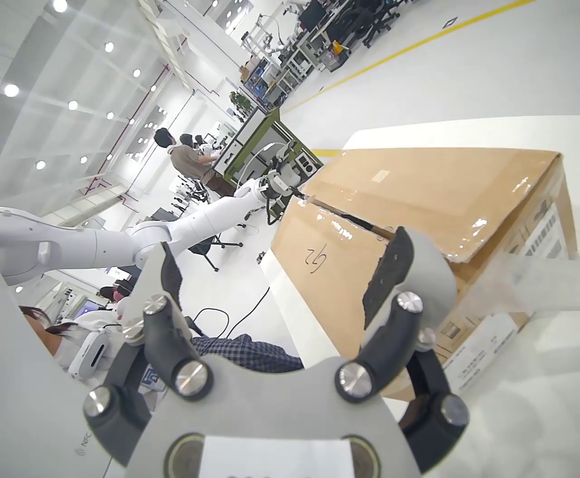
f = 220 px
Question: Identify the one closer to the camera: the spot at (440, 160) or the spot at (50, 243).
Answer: spot at (440, 160)

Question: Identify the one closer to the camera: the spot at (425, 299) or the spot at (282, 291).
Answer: spot at (425, 299)

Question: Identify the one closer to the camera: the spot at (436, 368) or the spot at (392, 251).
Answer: spot at (436, 368)

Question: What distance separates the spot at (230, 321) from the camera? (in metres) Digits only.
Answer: 1.878

